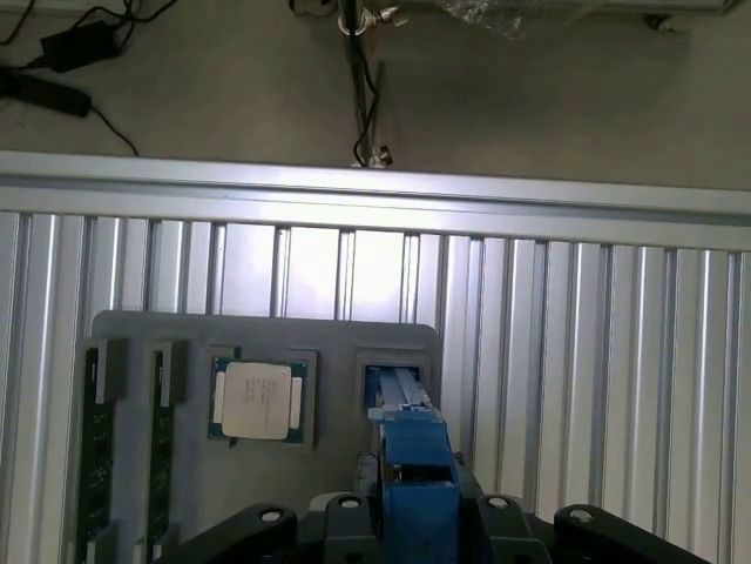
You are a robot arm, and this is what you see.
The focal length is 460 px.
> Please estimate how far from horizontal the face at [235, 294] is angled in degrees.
approximately 0°
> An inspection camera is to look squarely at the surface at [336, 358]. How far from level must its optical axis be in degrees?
approximately 88°
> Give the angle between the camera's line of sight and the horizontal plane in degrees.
approximately 87°
